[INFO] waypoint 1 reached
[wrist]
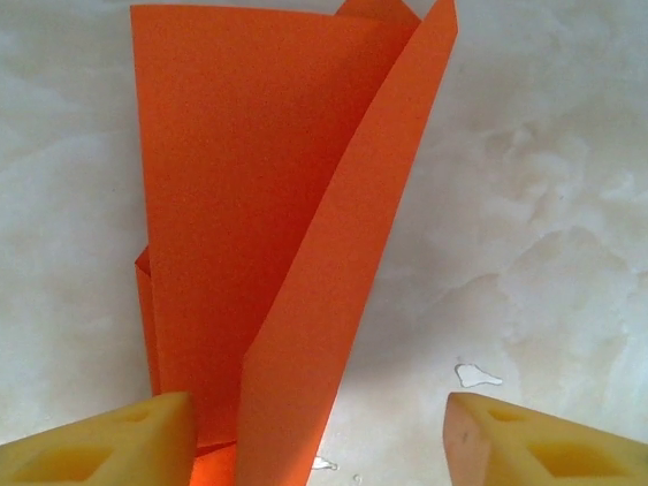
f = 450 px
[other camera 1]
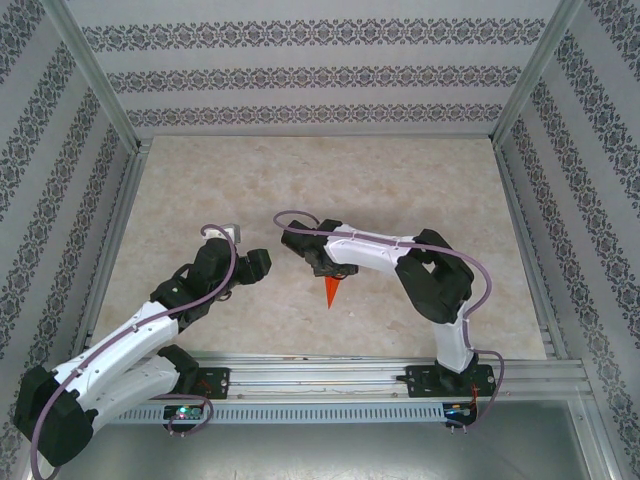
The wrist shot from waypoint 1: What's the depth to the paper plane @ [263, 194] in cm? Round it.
11 cm
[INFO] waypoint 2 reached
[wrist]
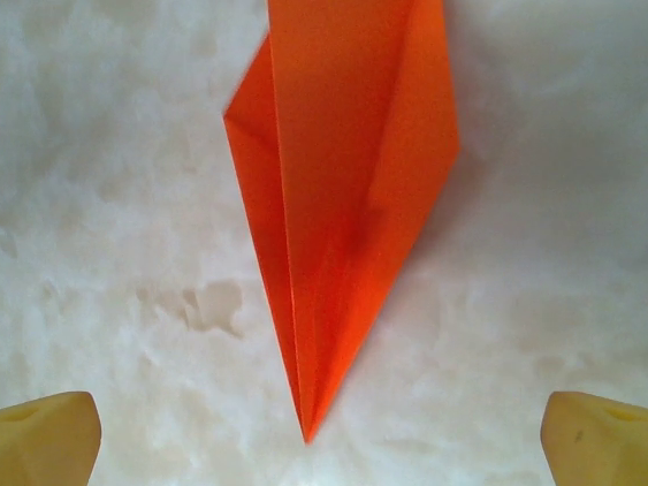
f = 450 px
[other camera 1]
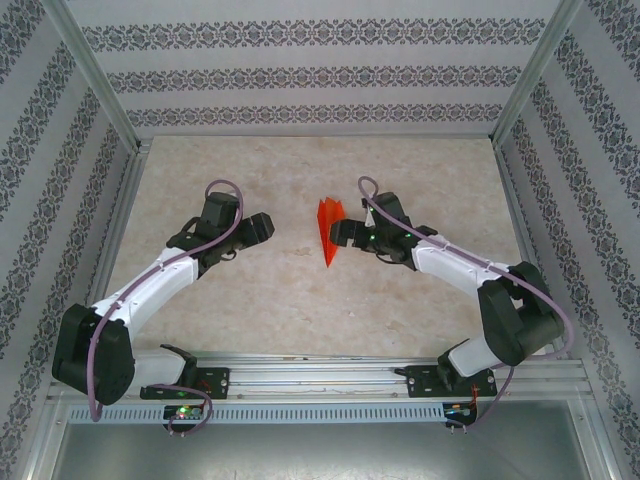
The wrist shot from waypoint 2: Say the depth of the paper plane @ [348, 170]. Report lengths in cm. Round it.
18 cm
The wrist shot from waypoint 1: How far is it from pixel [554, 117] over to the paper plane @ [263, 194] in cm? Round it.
9 cm
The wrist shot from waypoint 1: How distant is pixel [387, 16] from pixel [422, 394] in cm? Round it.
10 cm
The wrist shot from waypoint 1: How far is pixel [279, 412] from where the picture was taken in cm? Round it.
10 cm
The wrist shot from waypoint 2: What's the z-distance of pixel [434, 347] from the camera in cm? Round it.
17 cm
